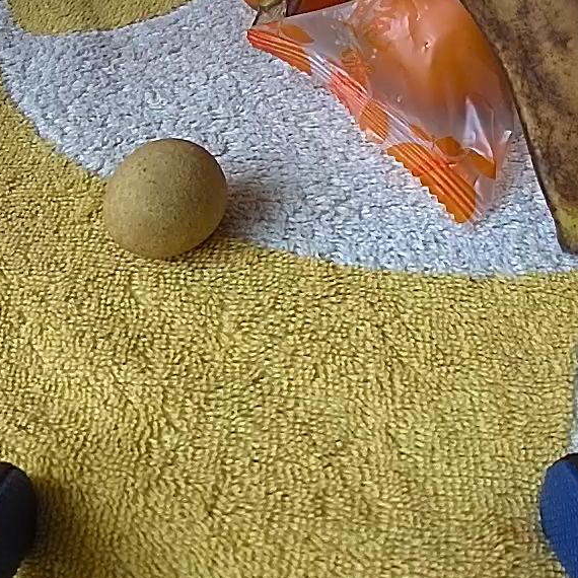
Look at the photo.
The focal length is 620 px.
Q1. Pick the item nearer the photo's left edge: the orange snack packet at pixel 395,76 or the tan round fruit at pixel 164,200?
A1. the tan round fruit

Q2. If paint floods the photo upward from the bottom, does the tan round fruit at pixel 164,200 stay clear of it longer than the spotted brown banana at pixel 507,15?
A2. no

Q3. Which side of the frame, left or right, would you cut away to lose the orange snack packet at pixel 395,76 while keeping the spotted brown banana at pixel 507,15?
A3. left

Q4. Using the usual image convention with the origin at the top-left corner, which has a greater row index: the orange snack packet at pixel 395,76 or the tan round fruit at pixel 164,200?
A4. the tan round fruit

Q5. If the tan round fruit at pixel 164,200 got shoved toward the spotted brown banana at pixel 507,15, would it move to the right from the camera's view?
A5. yes

